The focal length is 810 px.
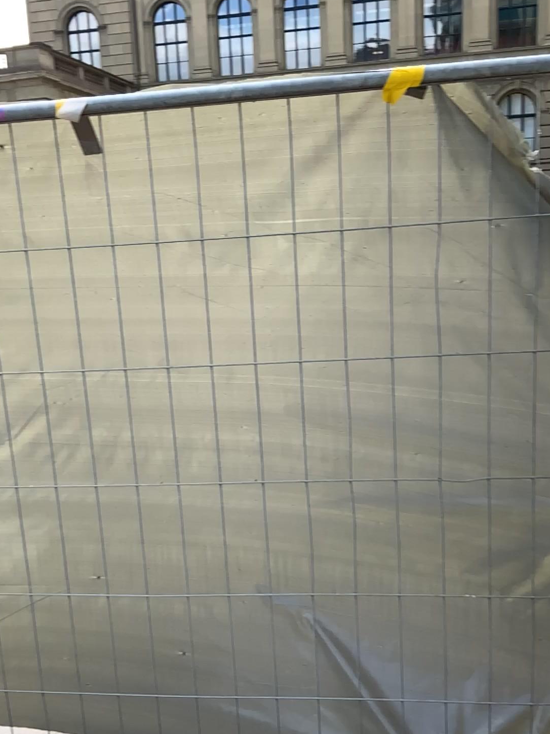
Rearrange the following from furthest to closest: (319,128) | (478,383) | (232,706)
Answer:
(232,706) > (478,383) > (319,128)

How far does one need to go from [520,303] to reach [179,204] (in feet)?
2.77

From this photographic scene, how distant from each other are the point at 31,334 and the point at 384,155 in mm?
1086

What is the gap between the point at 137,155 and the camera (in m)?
1.93

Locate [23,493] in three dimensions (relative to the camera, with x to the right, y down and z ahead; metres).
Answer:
(-0.78, 0.39, 2.47)

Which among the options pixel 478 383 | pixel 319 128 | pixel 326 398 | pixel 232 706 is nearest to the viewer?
pixel 319 128

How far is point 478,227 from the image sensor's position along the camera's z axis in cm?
186

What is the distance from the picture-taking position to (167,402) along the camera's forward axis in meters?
2.28

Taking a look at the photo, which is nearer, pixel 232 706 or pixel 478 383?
pixel 478 383

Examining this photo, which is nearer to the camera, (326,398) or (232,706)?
(326,398)

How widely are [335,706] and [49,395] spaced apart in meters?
1.21

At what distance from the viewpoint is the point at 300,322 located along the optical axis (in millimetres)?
2092

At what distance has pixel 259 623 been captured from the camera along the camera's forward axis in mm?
2419

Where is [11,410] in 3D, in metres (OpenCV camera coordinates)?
(-0.78, 0.13, 2.37)

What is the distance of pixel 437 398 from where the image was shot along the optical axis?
203 cm

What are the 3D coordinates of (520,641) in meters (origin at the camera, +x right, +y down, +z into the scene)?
(0.65, 0.73, 2.14)

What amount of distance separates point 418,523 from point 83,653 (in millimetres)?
1184

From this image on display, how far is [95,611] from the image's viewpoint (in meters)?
2.54

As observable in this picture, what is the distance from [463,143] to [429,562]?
3.56ft

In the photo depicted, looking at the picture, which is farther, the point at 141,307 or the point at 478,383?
the point at 141,307

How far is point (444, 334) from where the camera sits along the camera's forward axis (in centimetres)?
197

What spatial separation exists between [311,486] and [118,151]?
1.02m

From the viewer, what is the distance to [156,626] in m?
2.51
